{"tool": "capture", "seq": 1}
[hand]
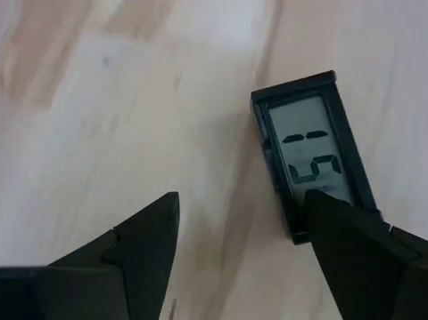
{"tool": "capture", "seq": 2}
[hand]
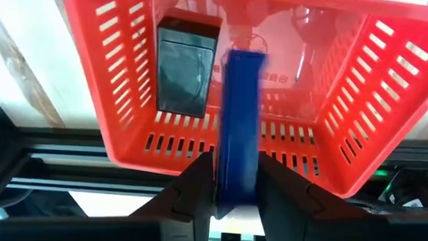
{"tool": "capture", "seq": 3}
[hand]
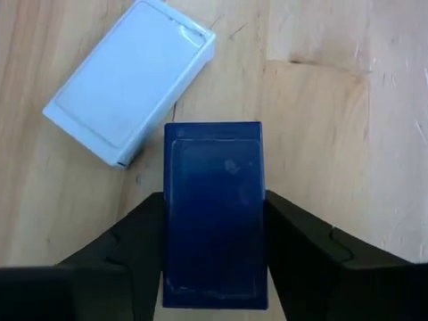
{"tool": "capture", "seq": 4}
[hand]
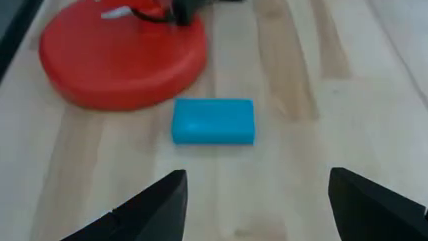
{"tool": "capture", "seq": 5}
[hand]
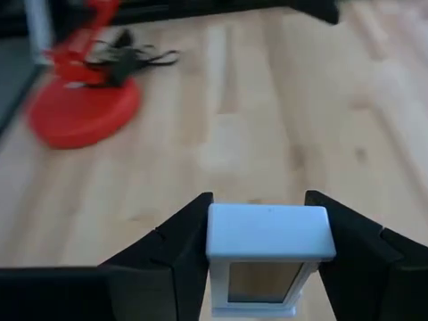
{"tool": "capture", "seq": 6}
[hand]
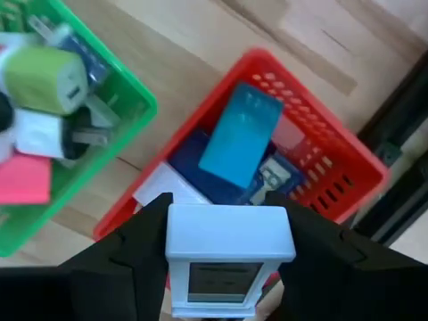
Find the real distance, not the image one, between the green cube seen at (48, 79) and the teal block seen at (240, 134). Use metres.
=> Roughly 0.116 m.
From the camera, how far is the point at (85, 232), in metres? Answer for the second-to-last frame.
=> The camera is 0.300 m from the point at (85, 232).
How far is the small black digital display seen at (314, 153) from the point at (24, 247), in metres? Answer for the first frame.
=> ~0.127 m
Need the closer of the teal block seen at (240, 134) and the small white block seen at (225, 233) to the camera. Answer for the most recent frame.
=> That would be the small white block.
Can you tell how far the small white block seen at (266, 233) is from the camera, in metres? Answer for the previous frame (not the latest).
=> Its depth is about 0.086 m.
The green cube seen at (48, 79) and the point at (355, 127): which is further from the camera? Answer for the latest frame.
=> It's the point at (355, 127).
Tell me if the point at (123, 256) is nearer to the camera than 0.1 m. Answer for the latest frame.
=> yes
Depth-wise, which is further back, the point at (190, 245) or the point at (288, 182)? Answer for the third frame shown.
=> The point at (288, 182) lies farther out.
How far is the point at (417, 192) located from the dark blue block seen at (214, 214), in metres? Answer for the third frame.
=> They're about 0.084 m apart.
